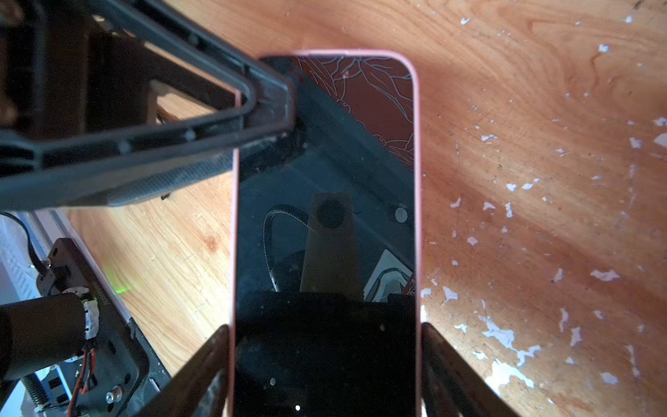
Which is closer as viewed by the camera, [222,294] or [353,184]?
[353,184]

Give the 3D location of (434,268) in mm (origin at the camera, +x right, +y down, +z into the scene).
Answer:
(72, 40, 155)

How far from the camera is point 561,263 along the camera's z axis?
134mm

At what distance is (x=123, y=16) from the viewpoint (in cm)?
7.3

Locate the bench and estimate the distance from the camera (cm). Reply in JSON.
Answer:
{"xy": [541, 216], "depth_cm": 14.0}

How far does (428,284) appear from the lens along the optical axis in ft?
0.510

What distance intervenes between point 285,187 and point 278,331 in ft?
0.172

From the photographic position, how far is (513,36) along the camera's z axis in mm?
154

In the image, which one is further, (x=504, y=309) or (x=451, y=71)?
(x=451, y=71)

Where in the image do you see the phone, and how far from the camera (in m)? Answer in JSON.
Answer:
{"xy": [325, 216], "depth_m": 0.095}

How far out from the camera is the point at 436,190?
0.160 meters

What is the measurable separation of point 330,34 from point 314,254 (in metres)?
0.187

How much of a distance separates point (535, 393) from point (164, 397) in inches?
7.22

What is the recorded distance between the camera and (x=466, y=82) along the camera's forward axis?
16.1 cm

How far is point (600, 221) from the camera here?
0.429 feet

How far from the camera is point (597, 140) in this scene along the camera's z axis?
0.135 m

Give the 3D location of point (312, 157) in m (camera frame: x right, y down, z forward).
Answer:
(-0.006, -0.018, 0.097)

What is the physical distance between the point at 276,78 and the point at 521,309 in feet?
0.582

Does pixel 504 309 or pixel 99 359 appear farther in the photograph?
pixel 99 359
